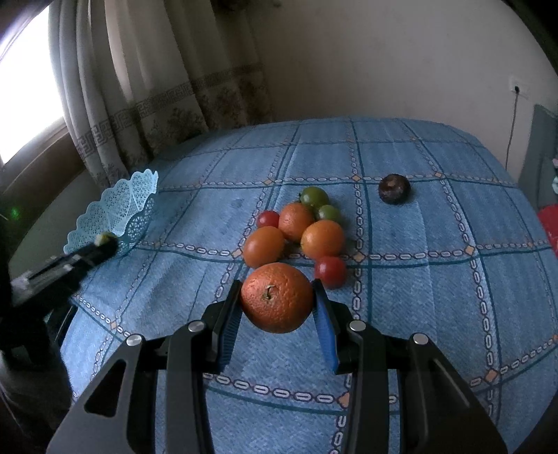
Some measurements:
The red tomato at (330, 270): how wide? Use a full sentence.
The physical width of the red tomato at (330, 270) comes out to 2.7 cm.
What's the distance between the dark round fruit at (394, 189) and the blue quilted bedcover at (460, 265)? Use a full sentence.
As the crow flies, the dark round fruit at (394, 189) to the blue quilted bedcover at (460, 265) is 11.5 cm.
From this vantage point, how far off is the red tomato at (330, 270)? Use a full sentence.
Measured from the camera, the red tomato at (330, 270) is 16.7 cm away.
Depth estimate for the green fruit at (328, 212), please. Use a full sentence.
In camera coordinates, the green fruit at (328, 212) has a depth of 21.0 cm.
